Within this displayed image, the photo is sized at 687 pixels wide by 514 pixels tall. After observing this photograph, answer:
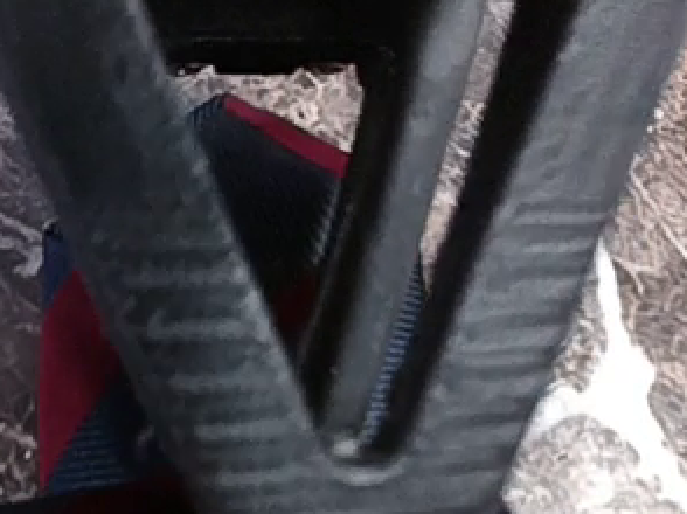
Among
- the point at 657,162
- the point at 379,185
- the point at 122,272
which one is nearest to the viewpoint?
the point at 122,272

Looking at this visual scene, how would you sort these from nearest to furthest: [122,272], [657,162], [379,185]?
1. [122,272]
2. [379,185]
3. [657,162]

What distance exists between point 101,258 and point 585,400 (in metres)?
0.106

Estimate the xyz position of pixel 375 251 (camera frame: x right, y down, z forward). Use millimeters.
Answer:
(4, -1, 100)

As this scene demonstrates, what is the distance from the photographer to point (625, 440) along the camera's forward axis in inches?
5.08

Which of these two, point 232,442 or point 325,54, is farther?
point 325,54

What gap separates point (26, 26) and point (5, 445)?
10.0cm

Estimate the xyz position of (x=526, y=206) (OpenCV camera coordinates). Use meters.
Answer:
(0.013, -0.004, 0.054)

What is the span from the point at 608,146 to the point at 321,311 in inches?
2.12

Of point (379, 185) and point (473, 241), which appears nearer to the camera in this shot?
point (473, 241)

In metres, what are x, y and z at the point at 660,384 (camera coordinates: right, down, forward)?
(0.057, 0.022, 0.136)

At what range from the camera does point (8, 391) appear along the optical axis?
12.8 cm

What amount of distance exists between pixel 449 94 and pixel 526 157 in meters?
0.055

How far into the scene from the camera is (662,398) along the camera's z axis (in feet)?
0.440

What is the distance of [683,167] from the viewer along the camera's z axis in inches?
6.58

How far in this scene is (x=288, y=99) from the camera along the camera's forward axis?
171 millimetres

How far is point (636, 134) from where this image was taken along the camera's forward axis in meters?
0.053

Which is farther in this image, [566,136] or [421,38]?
[421,38]

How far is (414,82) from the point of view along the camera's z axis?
104 mm

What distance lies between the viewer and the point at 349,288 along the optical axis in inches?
3.90

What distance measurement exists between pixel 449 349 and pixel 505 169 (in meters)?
0.013

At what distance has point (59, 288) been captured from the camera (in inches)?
5.37
